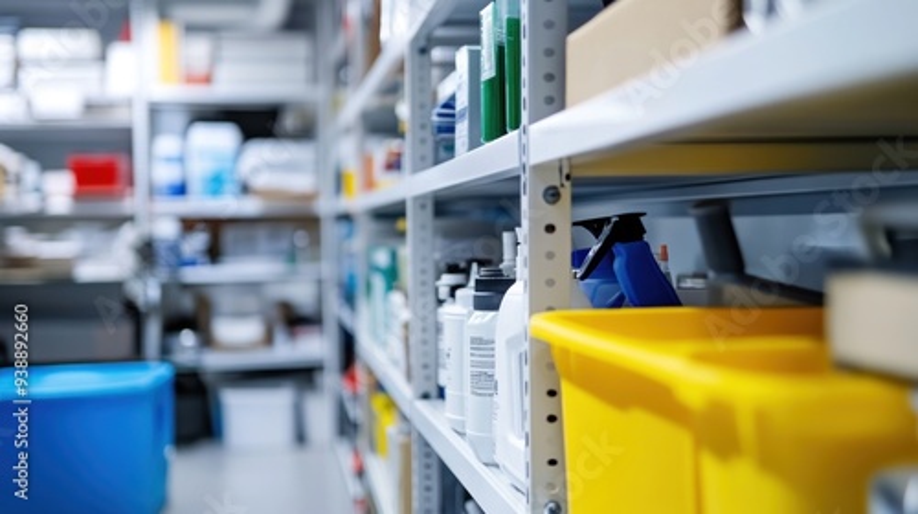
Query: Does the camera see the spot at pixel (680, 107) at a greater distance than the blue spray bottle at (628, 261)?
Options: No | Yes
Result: No
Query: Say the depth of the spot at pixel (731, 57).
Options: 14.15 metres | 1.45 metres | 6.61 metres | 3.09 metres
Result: 1.45 metres
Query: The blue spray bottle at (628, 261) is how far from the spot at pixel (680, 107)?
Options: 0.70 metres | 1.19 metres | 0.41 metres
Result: 0.41 metres
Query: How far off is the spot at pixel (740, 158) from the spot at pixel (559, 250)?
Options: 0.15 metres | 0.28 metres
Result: 0.28 metres
